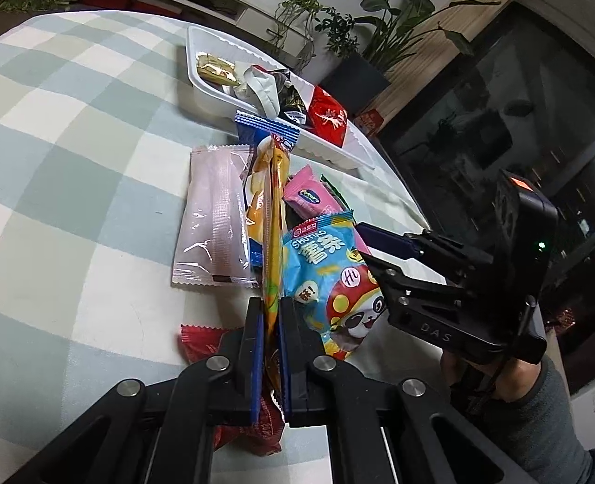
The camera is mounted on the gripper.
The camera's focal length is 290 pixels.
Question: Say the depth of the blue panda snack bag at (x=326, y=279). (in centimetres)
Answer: From the lens, the blue panda snack bag at (x=326, y=279) is about 15.5 centimetres away.

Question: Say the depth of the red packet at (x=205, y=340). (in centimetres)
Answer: From the lens, the red packet at (x=205, y=340) is about 12.8 centimetres away.

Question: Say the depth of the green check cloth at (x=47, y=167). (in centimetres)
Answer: From the lens, the green check cloth at (x=47, y=167) is about 11.7 centimetres away.

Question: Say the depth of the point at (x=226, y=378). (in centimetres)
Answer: From the lens, the point at (x=226, y=378) is about 7.4 centimetres away.

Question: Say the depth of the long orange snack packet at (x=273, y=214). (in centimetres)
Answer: From the lens, the long orange snack packet at (x=273, y=214) is about 12.3 centimetres away.

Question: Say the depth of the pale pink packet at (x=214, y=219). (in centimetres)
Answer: From the lens, the pale pink packet at (x=214, y=219) is about 17.0 centimetres away.

